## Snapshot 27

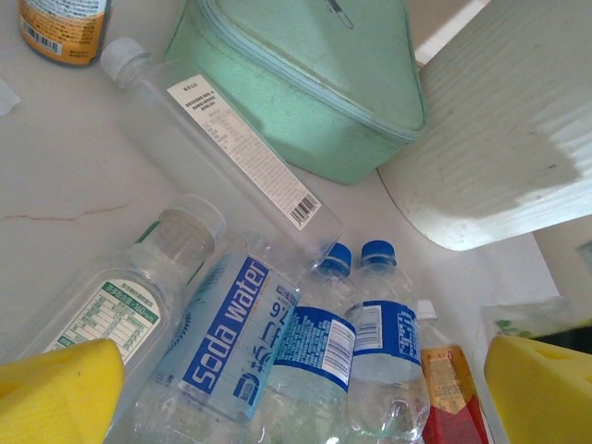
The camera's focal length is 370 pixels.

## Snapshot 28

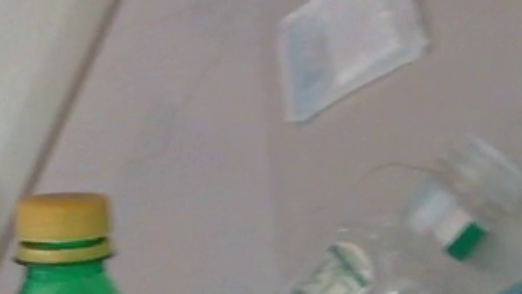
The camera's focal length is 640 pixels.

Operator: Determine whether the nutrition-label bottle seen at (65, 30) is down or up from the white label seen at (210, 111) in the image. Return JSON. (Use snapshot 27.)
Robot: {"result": "up"}
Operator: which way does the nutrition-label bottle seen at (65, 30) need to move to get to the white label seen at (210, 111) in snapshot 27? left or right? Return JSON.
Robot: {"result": "right"}
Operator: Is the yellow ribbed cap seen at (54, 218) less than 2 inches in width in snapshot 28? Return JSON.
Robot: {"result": true}
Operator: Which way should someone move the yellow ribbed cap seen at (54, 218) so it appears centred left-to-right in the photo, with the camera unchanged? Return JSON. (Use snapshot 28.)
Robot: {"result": "right"}
